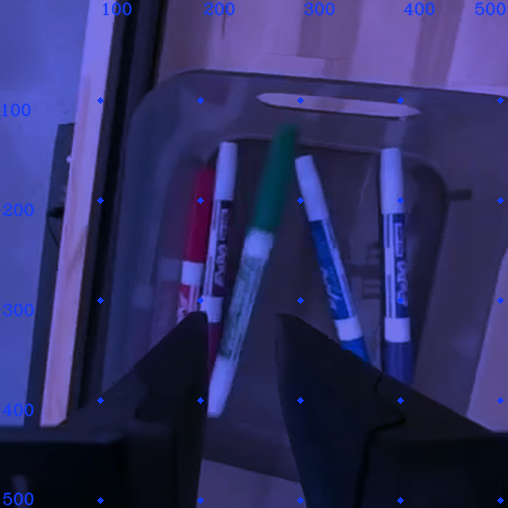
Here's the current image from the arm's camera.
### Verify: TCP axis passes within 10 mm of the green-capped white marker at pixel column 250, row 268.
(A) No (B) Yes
A

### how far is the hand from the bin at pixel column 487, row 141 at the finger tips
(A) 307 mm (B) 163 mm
B

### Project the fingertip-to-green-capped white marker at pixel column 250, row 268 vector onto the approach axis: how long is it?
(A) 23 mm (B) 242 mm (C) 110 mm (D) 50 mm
C

